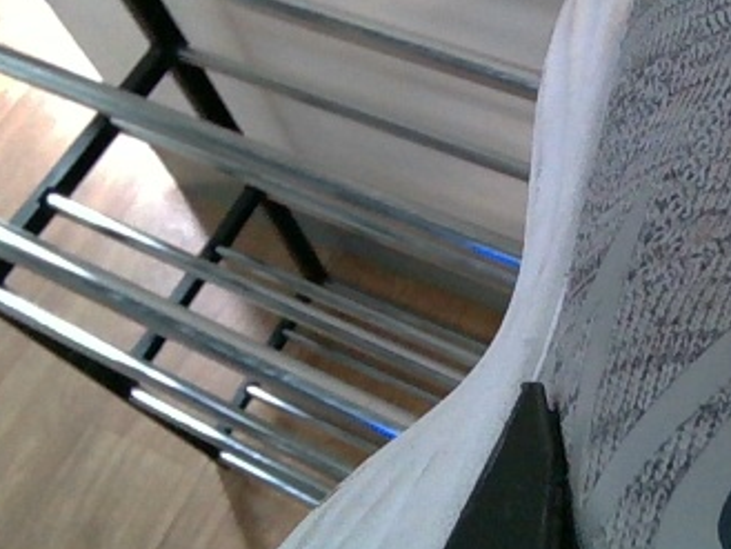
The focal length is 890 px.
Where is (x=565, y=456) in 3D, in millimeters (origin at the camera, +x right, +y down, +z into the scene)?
(19, 17, 82)

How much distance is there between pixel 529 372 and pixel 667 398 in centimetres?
2.9

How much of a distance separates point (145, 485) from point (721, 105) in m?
0.843

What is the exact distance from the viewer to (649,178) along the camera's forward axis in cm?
10.0

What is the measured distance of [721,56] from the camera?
0.107m

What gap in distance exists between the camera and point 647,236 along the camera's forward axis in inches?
3.65

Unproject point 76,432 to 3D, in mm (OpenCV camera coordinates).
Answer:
(-274, 150, 917)

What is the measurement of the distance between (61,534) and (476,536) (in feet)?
2.882

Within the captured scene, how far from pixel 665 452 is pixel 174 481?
84.4 cm

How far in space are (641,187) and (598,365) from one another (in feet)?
0.083

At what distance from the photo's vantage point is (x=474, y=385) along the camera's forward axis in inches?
4.60

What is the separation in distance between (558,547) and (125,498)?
85.7 cm

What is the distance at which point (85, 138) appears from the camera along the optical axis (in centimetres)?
55.9

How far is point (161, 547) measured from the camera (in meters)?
0.849

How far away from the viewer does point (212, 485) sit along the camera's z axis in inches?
34.05

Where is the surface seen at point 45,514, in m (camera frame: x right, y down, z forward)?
(-0.292, 0.221, 0.889)

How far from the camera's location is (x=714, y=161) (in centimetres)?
9.4

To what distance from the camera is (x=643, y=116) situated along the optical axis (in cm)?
11.0
